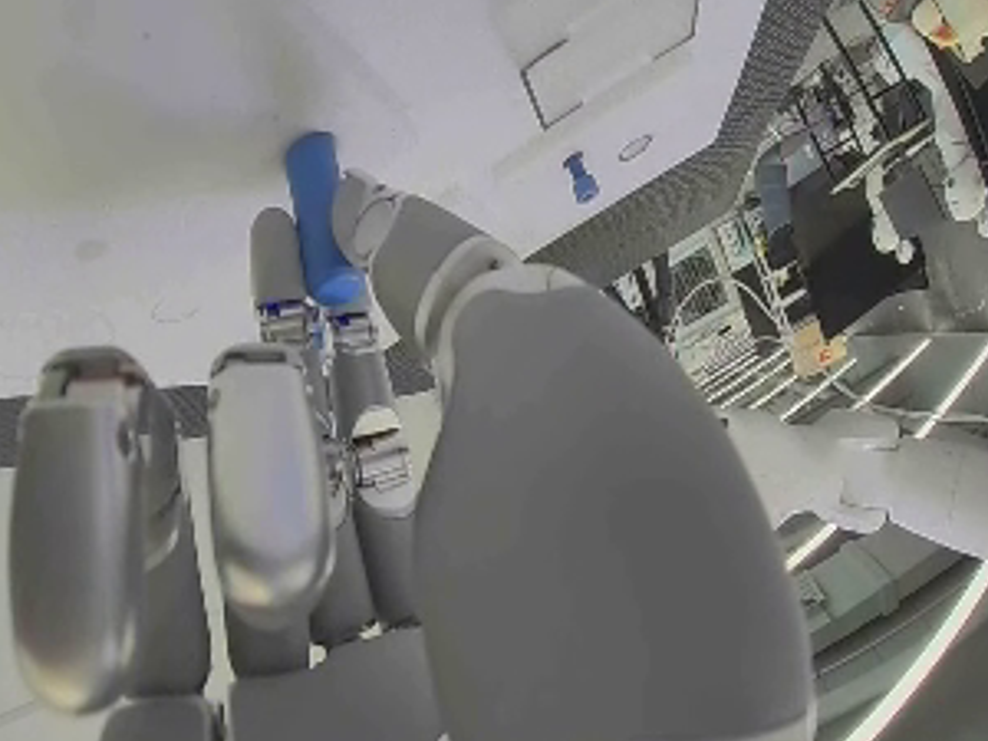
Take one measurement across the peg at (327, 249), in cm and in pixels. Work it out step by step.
Real size ≈ 4.9 cm
Endpoints: (304, 137), (341, 311)
Apparent size = √((341 - 304)² + (311 - 137)²) = 178 px
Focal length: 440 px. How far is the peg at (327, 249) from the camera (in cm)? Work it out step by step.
Depth = focal length × real size / apparent size = 440 × 4.9 / 178 = 12.1 cm
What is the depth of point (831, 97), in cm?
157.8
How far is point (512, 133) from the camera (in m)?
0.19
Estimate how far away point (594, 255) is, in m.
0.45
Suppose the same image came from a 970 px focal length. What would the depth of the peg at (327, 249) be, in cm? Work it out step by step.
Depth = focal length × real size / apparent size = 970 × 4.9 / 178 = 26.7 cm
